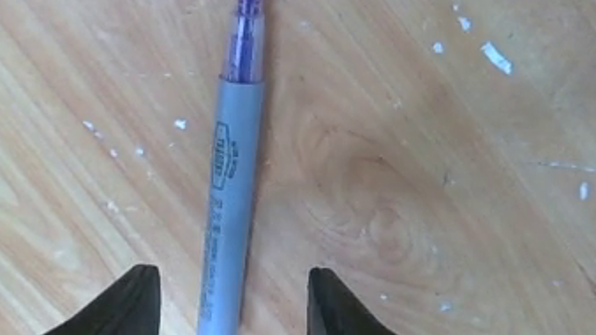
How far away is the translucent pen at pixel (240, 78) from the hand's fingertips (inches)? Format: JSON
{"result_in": 1.9}

